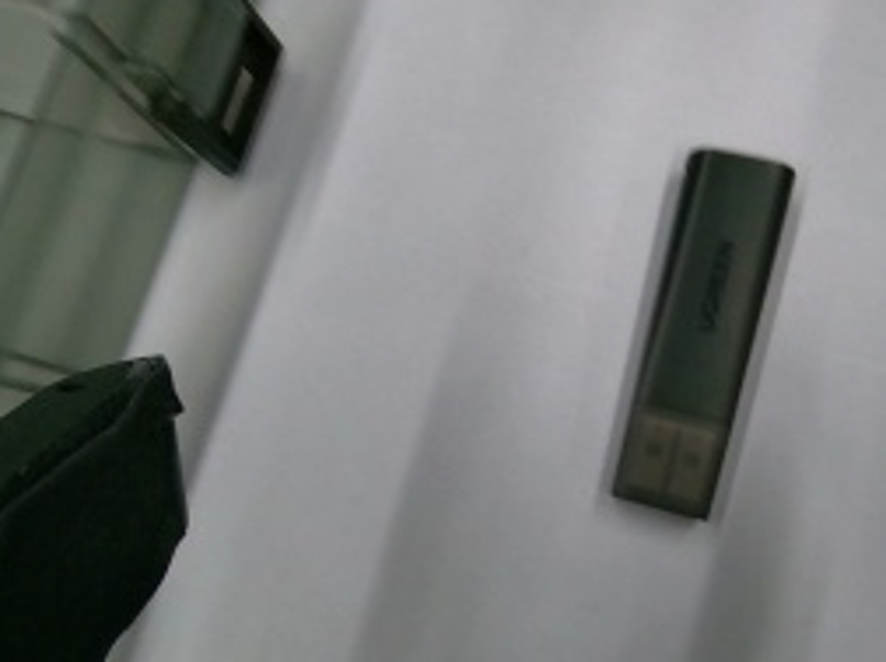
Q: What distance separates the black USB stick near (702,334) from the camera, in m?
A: Approx. 0.124 m
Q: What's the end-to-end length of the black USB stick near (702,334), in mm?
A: Approx. 60 mm
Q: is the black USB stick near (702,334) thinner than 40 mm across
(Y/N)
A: Y
